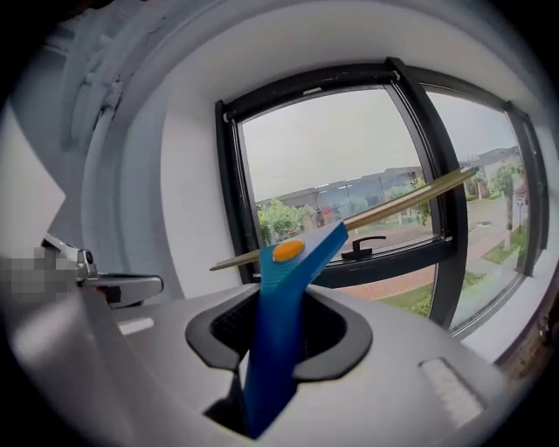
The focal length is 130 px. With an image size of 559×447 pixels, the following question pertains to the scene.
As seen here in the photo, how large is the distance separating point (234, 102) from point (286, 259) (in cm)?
78.8

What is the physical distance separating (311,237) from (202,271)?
1.295 feet

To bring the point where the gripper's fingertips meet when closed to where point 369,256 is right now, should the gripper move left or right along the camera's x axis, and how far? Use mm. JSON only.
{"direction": "right", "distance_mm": 328}

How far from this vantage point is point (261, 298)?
0.078 meters

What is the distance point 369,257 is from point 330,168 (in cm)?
37.6

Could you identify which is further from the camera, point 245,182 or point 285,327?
point 245,182

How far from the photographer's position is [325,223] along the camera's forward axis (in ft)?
1.660

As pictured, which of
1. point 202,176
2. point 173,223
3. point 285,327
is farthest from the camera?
point 202,176

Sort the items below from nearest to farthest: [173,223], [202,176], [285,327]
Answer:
[285,327] < [173,223] < [202,176]

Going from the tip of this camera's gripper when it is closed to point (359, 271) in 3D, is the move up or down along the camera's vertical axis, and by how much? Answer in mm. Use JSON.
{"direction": "down", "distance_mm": 127}

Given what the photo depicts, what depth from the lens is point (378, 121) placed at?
1.386 feet

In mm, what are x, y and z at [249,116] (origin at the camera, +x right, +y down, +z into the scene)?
(-151, -476, 499)

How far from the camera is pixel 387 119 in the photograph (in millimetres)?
407

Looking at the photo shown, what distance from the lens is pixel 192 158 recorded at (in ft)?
1.241

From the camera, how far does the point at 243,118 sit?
50.6 centimetres

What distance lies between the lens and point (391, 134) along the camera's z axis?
41.1 centimetres

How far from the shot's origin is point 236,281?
47.9 cm

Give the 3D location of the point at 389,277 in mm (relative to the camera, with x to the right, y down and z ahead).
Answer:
(399, 209, 388)

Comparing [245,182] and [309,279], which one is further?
[245,182]

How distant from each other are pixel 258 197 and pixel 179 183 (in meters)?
0.321

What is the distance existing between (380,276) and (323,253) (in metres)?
0.482

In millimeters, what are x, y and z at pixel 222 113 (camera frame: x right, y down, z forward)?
(-289, -518, 495)

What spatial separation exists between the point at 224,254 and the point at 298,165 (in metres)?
0.464

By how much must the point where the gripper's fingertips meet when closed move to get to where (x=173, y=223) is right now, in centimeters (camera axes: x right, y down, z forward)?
(-28.7, -4.5, 19.0)

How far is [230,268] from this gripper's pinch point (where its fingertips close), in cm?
42.8

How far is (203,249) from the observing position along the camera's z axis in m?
0.378

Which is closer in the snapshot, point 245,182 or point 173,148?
point 173,148
